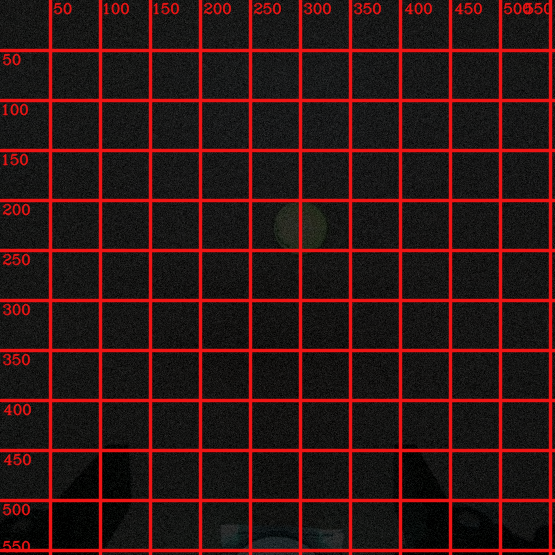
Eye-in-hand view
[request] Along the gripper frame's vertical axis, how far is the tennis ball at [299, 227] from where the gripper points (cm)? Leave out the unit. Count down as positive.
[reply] -9.5
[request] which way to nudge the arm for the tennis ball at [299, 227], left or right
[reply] right
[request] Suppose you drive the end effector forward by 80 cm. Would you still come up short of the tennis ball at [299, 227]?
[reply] No.
